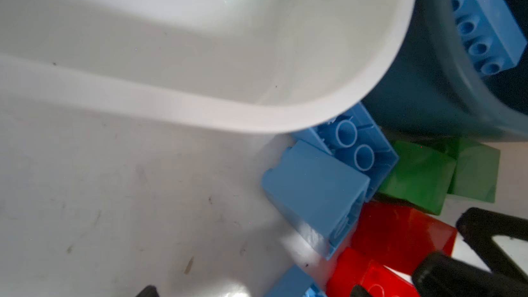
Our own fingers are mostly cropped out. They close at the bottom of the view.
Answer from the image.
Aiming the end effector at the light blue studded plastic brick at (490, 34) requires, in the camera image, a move up.
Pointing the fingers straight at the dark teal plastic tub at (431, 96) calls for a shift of 7.3 centimetres to the right and 7.4 centimetres up.
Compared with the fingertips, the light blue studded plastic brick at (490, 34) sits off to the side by 14.4 centimetres to the right.
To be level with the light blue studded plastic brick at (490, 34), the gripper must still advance 8.5 centimetres.
